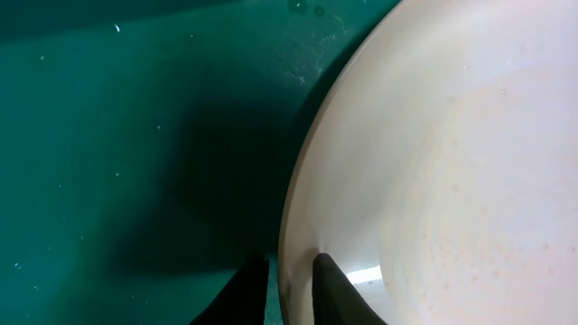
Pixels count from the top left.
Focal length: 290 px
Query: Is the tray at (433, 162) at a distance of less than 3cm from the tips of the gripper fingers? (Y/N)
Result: N
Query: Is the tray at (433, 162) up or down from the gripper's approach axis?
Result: up
